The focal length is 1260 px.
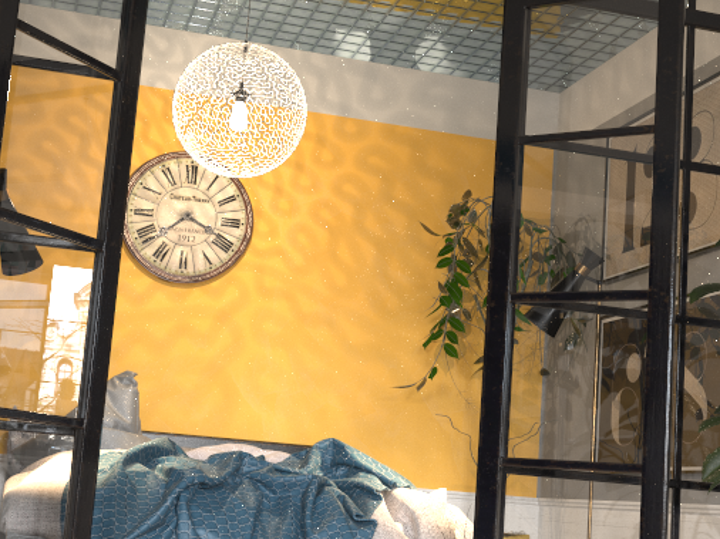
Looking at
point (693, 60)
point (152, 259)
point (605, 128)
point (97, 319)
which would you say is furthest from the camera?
point (152, 259)

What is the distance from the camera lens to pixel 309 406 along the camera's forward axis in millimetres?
6794

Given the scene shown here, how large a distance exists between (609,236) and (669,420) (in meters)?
0.64

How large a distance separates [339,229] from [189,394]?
1238 millimetres

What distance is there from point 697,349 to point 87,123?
2.26 meters

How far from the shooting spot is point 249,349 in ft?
22.2

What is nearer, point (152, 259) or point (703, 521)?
point (703, 521)

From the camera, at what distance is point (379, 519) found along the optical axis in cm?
456

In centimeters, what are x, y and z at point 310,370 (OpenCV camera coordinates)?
(-27, 55, 683)

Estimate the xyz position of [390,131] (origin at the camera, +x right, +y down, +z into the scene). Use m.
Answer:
(0.17, -0.78, 7.18)

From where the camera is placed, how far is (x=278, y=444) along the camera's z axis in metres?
6.62

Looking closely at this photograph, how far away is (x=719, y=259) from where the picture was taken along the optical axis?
458 centimetres

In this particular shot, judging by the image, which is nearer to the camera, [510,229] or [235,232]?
[510,229]

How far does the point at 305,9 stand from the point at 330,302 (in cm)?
158

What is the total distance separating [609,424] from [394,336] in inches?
119

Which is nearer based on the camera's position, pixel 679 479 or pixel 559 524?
pixel 559 524

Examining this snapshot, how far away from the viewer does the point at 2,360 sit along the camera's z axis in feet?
11.6

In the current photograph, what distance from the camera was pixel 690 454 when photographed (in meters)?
4.43

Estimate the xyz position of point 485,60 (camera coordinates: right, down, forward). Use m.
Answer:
(0.70, -1.16, 7.05)

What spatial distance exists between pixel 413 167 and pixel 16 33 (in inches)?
150

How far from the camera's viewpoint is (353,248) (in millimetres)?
7007

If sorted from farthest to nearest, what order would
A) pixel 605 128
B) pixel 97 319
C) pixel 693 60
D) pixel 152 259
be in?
1. pixel 152 259
2. pixel 693 60
3. pixel 605 128
4. pixel 97 319

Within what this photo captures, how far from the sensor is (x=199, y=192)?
6773 millimetres
